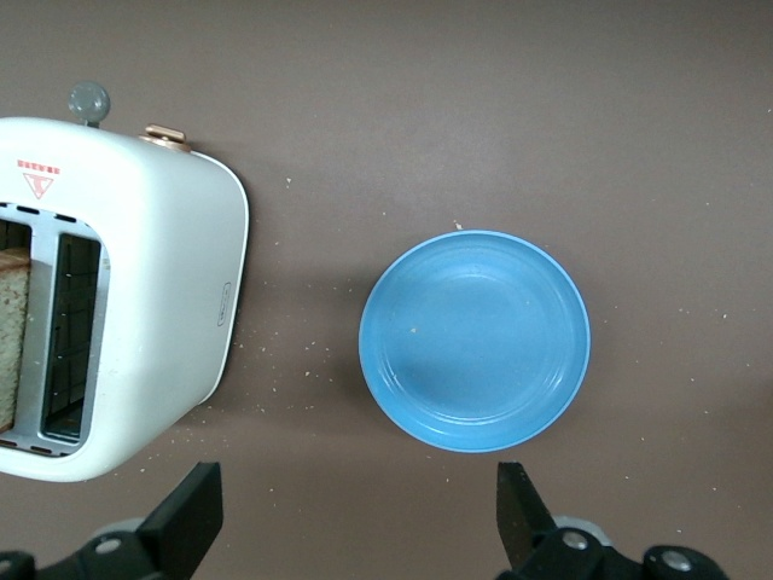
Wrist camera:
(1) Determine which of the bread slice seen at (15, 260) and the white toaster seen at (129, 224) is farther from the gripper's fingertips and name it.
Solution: The bread slice
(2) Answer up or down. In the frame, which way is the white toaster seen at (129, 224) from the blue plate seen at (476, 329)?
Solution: Up
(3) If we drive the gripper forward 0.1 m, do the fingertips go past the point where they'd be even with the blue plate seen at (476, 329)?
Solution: Nope
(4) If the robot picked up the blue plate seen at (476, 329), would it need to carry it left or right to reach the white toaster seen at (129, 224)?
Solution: Left
